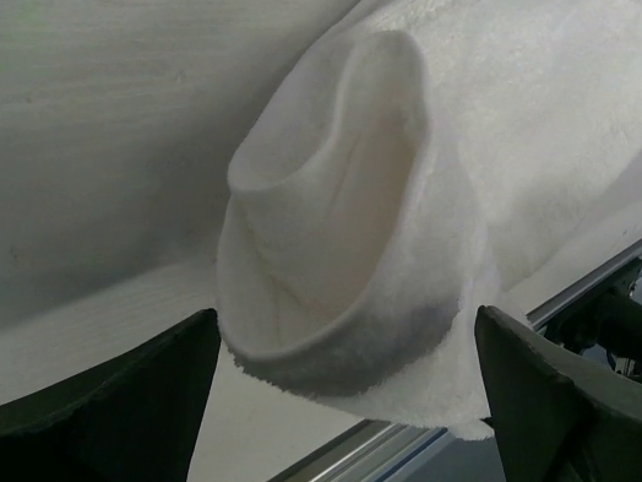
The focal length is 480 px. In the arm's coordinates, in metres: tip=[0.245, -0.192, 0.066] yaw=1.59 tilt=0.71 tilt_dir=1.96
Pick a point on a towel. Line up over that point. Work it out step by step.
Towel: at (436, 146)
Spot straight below the gripper: (349, 312)
Offset right in the image ≈ 0.027 m
Offset up in the image ≈ 0.050 m
Image right, in the arm's axes = (cos(yaw), sin(yaw)) = (cos(1.59), sin(1.59)) = (-0.019, 1.000)
Image up, in the arm's axes = (-sin(yaw), cos(yaw)) = (-1.000, -0.019)
Move = offset right * image right + offset up * image up = 0.027 * (-0.019, 1.000) + 0.050 * (-1.000, -0.019) = (-0.051, 0.026) m
Target = tip + move = (0.245, -0.192) + (-0.051, 0.026) = (0.194, -0.166) m
Length of the move = sqrt((-0.051)^2 + 0.026^2) = 0.057 m
Already lined up (within 0.02 m)? 0.057 >= 0.02, so no
